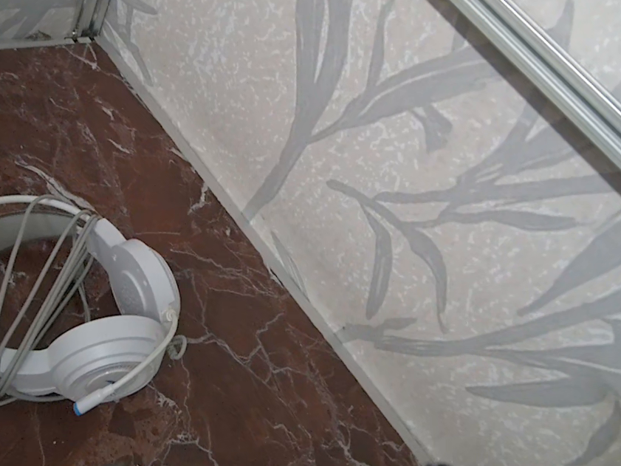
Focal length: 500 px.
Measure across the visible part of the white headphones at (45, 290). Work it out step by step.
Actual size ~ 18.4 cm
Opposite edges: (45, 196), (45, 400)
Size in the image = 400 - 196 = 204 px
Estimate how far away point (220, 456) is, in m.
0.483
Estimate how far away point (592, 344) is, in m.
0.490
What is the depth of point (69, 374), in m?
0.390
